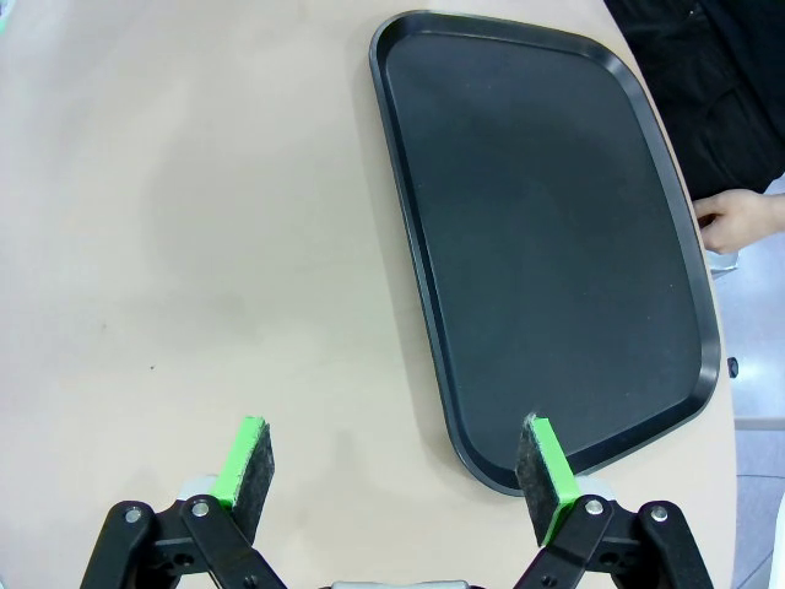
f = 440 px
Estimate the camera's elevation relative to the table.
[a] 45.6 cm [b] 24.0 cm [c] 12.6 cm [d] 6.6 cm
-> b
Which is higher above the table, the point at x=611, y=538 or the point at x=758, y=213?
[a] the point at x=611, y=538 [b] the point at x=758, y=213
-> a
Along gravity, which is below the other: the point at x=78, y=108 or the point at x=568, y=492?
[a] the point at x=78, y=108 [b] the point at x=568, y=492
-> a
